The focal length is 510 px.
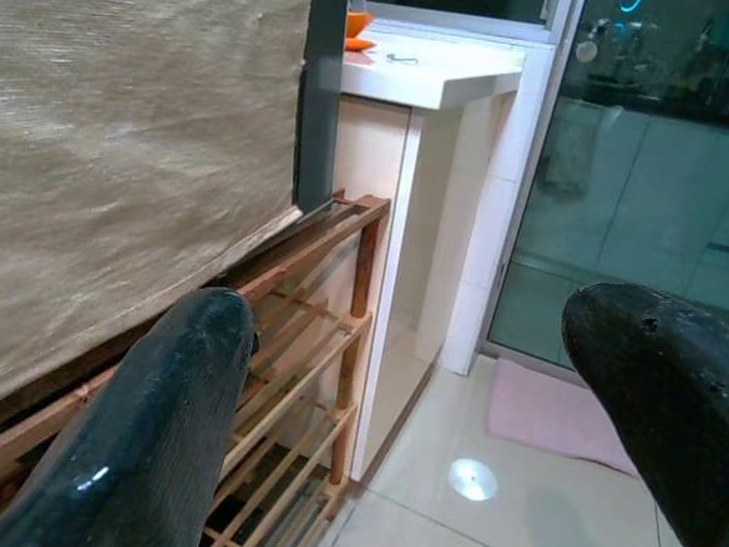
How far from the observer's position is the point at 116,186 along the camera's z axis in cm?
28.0

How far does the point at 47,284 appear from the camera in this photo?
26.1cm

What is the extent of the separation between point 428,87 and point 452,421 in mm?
803

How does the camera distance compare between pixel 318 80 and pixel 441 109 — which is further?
pixel 441 109

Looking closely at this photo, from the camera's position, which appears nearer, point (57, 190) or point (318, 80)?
point (57, 190)

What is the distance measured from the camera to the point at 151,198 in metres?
0.303

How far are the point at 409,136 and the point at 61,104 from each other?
1.492ft

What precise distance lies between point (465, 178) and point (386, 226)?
286 millimetres

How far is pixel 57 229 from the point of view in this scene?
0.258 meters

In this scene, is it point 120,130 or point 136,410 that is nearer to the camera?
point 136,410

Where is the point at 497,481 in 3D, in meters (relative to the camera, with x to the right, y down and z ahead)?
(0.273, 0.426, 1.032)

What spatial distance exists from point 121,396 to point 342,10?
480mm

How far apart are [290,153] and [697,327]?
401 millimetres

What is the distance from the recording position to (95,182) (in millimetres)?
268

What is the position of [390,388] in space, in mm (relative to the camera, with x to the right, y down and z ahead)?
(48, 211, 934)

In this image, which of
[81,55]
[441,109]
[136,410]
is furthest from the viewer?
[441,109]

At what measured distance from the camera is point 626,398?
0.082 metres

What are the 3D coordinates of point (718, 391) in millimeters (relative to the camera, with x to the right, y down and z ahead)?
(46, 15, 64)

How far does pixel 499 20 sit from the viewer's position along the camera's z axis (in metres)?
1.006

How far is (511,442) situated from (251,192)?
3.110 feet

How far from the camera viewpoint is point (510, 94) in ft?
3.309

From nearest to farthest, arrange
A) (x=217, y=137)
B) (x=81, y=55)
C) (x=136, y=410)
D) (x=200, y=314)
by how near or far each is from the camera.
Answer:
(x=136, y=410), (x=200, y=314), (x=81, y=55), (x=217, y=137)

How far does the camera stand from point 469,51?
3.322 feet
